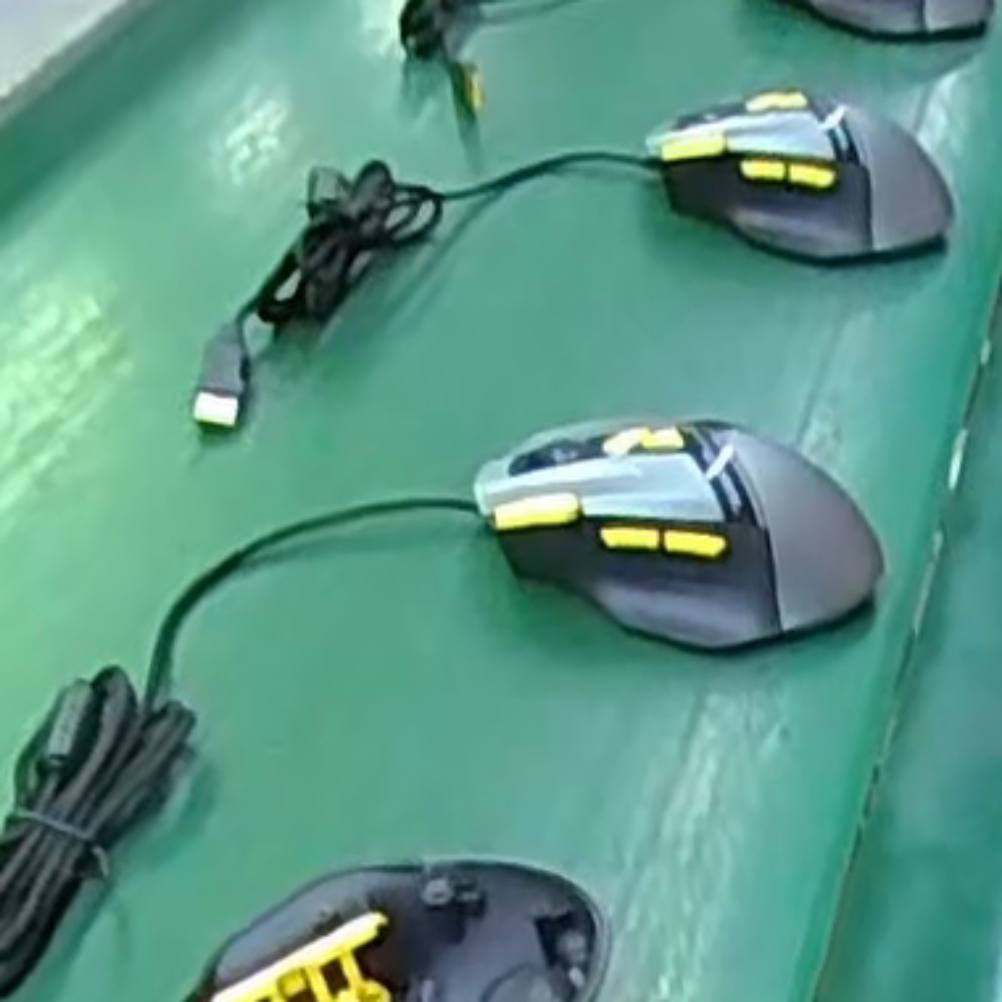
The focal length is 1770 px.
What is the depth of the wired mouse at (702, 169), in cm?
66.9
